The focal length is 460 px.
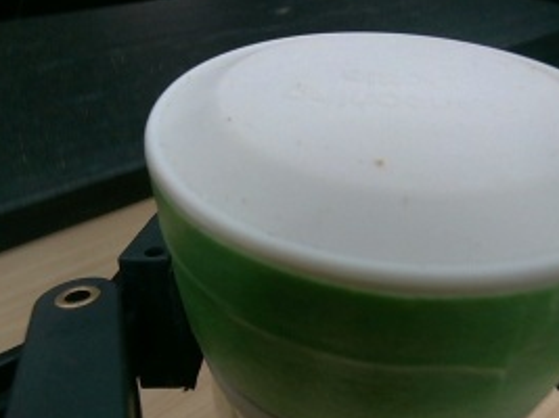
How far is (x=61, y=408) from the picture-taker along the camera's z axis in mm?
56

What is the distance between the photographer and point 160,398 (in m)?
0.283

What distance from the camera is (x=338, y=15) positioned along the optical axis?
0.997ft

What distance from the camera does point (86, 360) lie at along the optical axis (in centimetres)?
6.2

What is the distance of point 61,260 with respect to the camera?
1.216ft

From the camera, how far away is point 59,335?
0.067 meters

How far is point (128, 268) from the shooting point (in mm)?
82

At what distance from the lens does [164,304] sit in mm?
81

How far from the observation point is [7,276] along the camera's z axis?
0.358m
